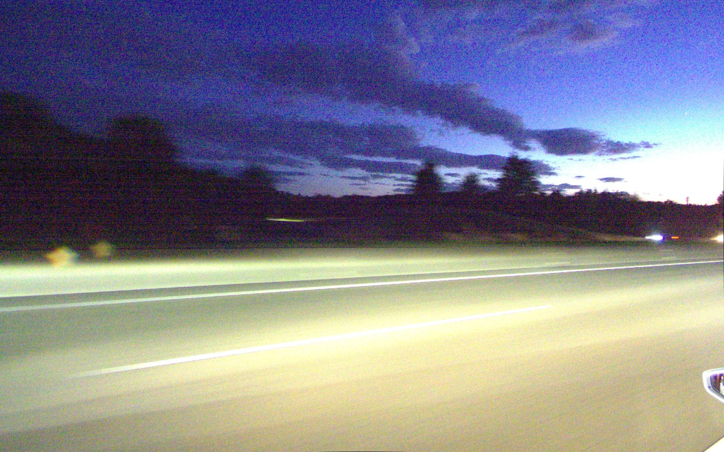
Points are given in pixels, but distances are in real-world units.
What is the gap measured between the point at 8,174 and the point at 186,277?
29.4 m

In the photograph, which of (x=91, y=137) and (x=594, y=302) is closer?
(x=594, y=302)

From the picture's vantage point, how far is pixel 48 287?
23.2ft

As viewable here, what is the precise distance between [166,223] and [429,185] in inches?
1268

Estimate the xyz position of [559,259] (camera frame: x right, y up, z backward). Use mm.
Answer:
(8238, -1248, -15702)

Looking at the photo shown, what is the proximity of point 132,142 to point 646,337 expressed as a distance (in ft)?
146

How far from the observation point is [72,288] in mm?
7304

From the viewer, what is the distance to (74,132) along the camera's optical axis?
36.2 metres

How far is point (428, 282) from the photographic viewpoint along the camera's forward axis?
32.3 feet

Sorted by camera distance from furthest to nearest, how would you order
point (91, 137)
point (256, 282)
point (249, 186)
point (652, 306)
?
point (249, 186) > point (91, 137) > point (256, 282) > point (652, 306)

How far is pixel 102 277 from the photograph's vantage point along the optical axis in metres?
7.62

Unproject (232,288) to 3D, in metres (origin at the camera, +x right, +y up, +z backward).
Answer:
(-2.94, -1.28, -8.23)

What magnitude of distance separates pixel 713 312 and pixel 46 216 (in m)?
36.2

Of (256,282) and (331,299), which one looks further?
(256,282)

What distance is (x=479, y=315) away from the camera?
6.29m

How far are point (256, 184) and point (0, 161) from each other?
2745 cm

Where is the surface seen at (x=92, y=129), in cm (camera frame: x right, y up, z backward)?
(-3119, 1099, -4258)

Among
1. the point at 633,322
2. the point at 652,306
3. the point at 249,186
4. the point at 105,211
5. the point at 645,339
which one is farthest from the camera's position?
the point at 249,186

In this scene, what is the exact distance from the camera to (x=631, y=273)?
43.0ft

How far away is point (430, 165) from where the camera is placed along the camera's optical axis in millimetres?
52037

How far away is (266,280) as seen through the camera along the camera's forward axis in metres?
9.22

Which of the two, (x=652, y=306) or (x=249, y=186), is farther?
(x=249, y=186)

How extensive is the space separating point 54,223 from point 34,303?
26.7 metres
